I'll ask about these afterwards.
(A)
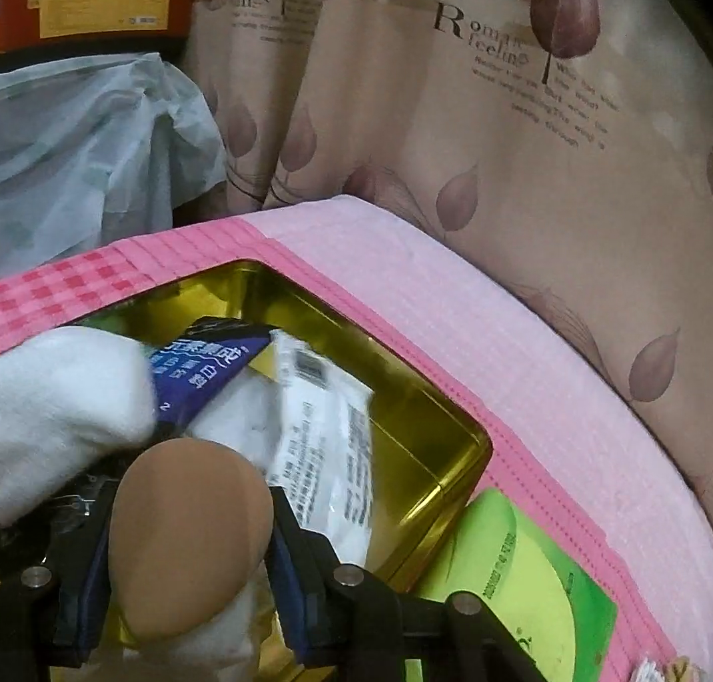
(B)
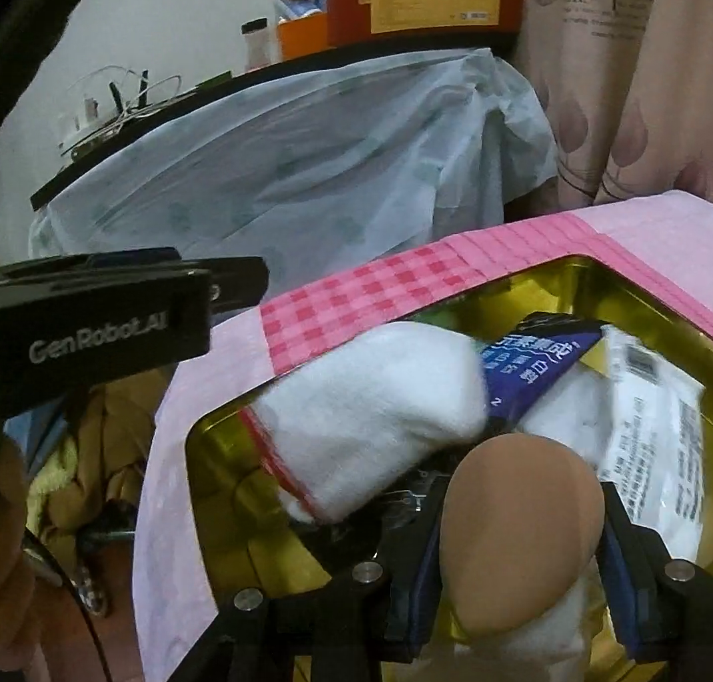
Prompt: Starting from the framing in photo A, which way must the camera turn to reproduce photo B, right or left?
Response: left

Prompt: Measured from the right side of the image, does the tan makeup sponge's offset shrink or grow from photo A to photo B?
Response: shrink

